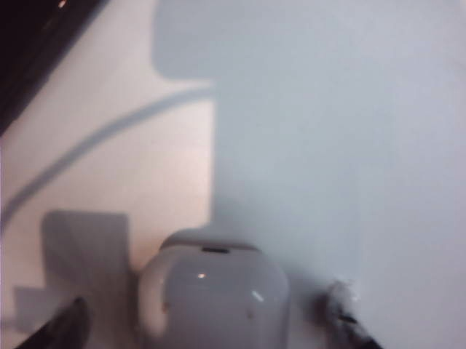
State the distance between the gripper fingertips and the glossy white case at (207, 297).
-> 0.4 in
